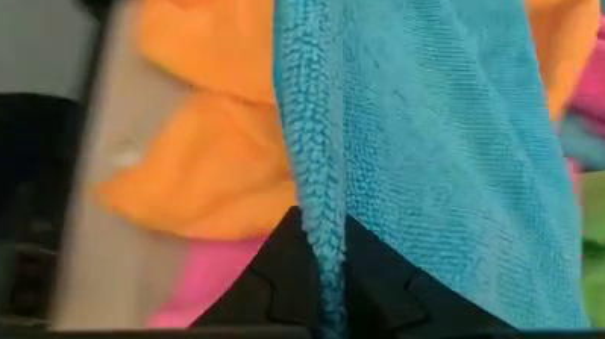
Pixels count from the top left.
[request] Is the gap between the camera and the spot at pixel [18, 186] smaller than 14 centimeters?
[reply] No
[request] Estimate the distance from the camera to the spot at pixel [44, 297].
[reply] 29.7 centimeters
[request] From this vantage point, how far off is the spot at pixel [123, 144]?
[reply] 34.7 centimeters
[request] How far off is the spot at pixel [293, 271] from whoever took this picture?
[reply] 7.5 centimeters
